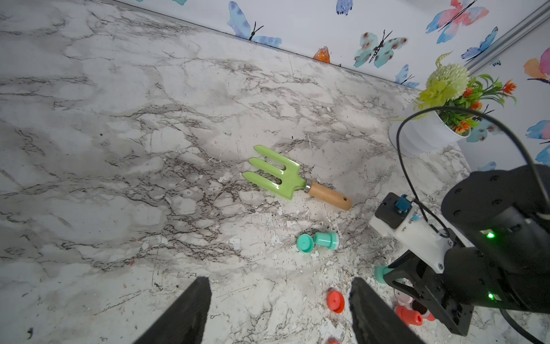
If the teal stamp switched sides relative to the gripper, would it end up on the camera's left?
Yes.
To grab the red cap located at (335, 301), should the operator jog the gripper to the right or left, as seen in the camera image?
Right.
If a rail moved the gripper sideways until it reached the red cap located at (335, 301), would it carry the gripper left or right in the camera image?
Right.
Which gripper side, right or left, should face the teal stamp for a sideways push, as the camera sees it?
Right.
